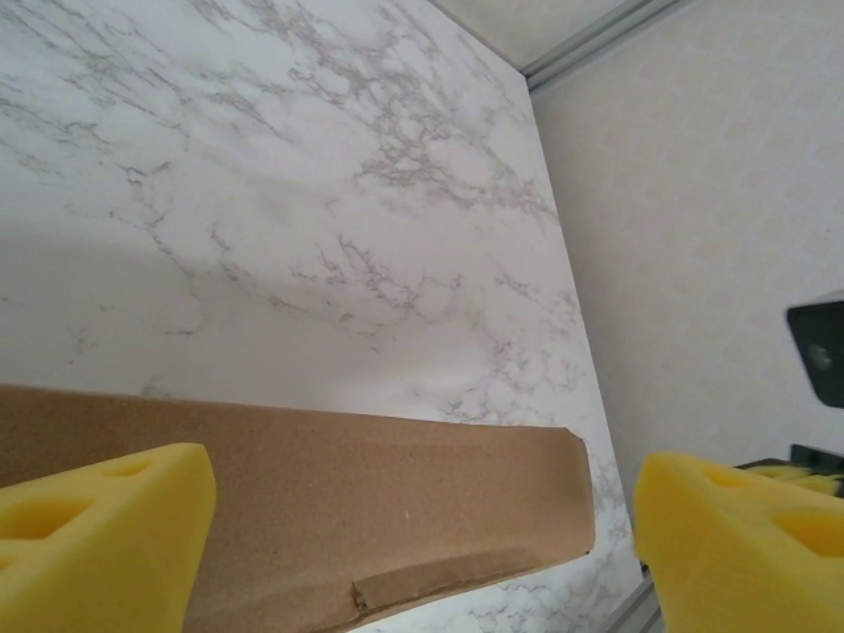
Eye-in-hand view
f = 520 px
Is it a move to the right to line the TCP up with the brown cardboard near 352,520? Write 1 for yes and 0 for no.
0
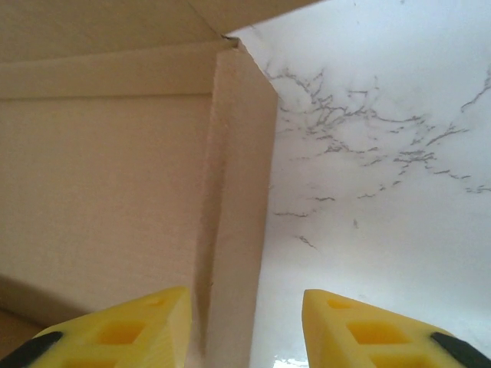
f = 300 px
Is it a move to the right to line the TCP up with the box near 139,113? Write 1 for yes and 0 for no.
0
